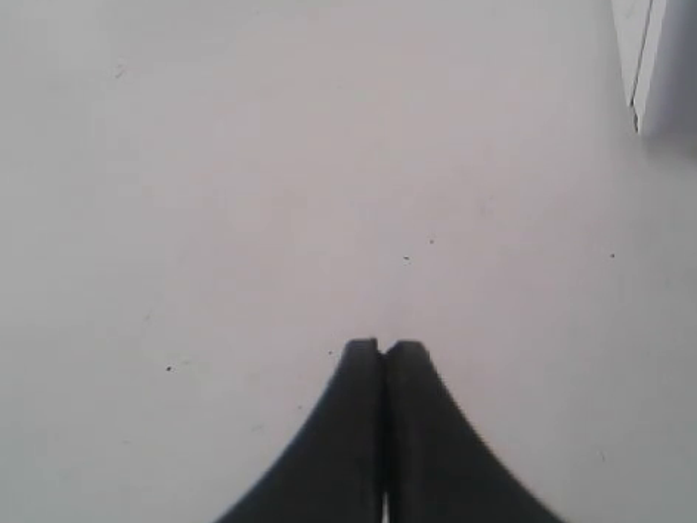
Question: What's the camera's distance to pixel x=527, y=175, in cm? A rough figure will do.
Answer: 37 cm

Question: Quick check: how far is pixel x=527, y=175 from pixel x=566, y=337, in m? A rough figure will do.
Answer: 0.11 m

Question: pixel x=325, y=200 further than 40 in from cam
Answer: nope

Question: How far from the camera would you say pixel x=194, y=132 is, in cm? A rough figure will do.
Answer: 43 cm

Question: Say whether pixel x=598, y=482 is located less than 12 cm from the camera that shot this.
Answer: nope

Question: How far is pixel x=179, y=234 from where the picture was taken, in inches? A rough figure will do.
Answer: 15 in

